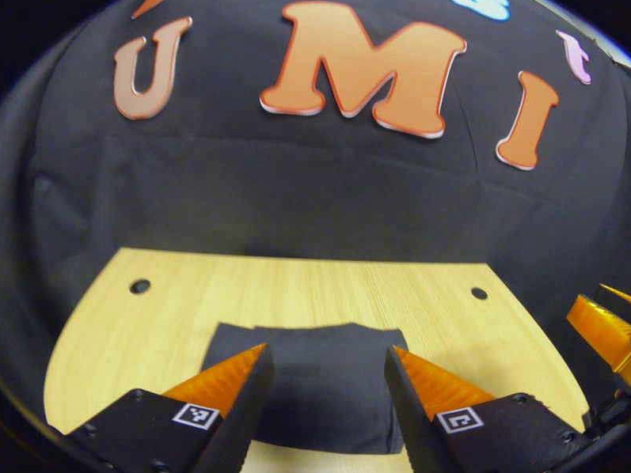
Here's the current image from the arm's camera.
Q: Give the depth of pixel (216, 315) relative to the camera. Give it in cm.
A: around 41.4 cm
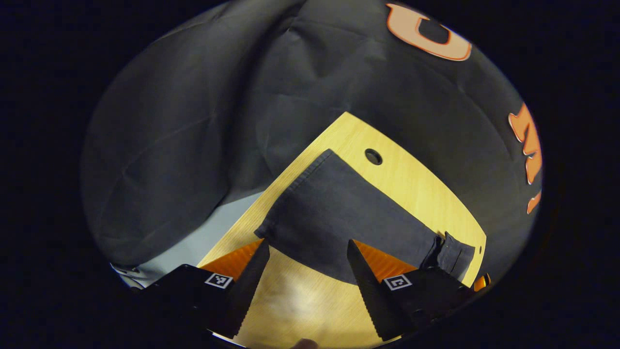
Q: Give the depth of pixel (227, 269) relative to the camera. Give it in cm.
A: around 8.1 cm
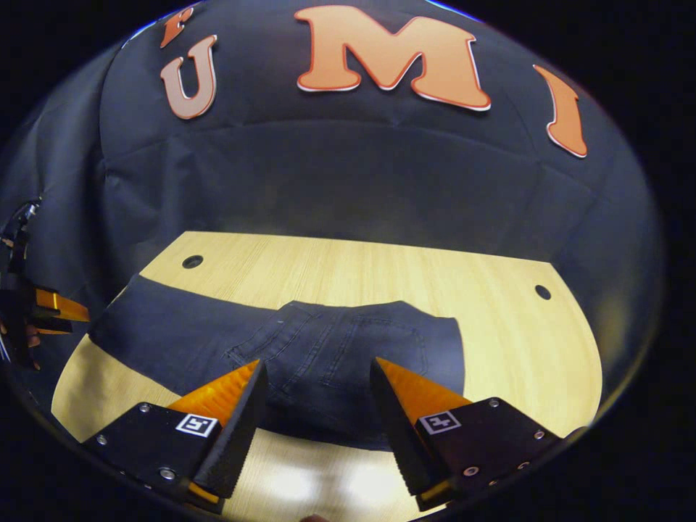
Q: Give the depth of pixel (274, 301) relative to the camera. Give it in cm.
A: around 39.1 cm
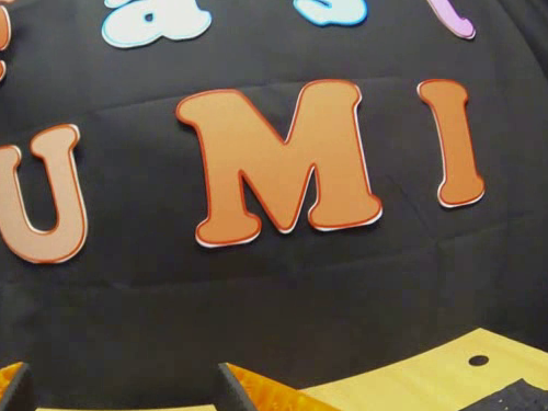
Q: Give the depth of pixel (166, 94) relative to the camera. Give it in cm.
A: around 60.2 cm
